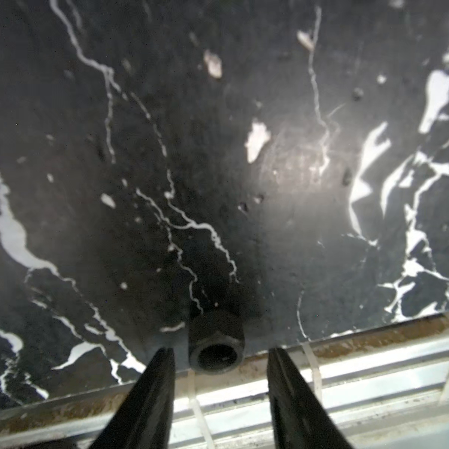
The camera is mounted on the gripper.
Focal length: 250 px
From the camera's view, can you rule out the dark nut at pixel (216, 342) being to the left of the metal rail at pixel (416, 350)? no
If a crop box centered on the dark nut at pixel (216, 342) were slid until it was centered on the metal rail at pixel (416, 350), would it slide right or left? right
